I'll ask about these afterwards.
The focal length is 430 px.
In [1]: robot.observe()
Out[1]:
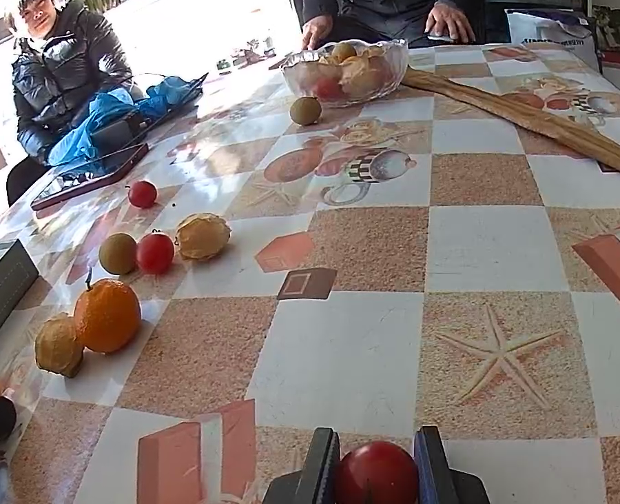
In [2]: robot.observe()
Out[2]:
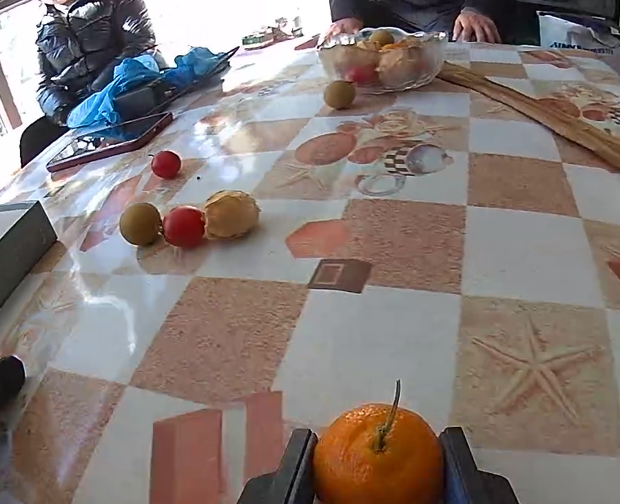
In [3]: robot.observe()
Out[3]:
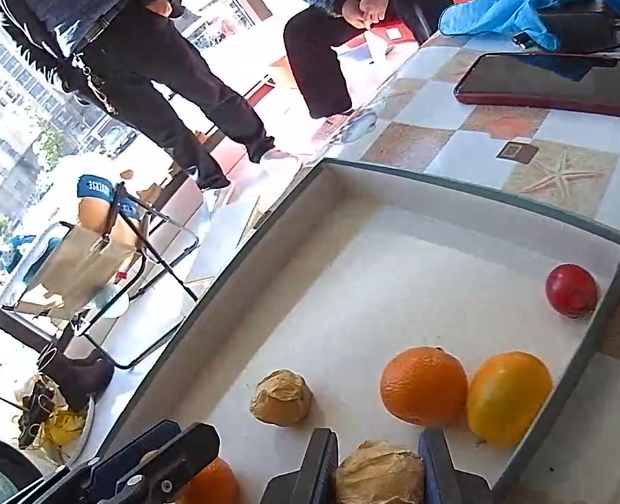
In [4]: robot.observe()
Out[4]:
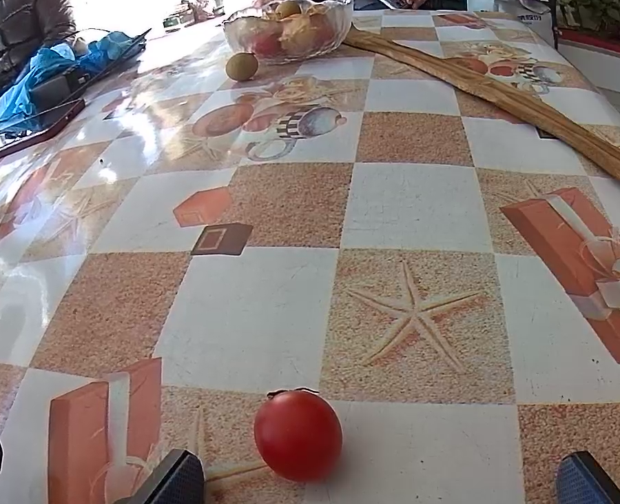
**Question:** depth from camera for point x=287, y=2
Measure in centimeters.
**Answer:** 38.3

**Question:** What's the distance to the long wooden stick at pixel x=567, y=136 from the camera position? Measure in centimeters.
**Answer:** 20.8

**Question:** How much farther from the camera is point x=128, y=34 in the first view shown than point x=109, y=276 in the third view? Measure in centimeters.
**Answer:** 31.1

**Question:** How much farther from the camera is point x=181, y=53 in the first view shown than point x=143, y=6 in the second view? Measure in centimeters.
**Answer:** 20.4

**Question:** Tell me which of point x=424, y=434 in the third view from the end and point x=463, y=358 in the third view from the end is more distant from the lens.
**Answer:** point x=463, y=358 in the third view from the end

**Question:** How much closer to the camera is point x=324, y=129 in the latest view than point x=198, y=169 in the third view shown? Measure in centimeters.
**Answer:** 139.3

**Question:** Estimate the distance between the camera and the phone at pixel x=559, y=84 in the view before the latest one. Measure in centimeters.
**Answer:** 25.9

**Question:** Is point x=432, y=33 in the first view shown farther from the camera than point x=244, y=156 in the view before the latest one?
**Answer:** No

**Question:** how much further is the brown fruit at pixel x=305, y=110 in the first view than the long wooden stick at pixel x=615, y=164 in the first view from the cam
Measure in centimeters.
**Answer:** 15.1

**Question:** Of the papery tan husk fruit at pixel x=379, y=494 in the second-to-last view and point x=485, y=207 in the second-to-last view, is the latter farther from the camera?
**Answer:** Yes

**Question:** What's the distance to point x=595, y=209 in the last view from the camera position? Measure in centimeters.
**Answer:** 17.0

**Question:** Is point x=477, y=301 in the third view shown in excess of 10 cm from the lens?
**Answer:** Yes

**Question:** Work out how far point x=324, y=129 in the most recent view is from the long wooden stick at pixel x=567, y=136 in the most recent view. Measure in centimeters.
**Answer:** 14.3

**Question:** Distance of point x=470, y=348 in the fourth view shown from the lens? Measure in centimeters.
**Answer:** 12.7

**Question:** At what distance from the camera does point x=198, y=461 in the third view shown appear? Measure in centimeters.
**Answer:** 16.0

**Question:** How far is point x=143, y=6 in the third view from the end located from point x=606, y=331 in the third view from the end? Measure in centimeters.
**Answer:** 159.6

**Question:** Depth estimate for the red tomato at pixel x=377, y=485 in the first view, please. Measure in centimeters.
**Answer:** 9.0

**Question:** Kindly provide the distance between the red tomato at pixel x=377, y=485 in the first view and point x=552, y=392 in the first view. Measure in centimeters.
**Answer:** 7.0

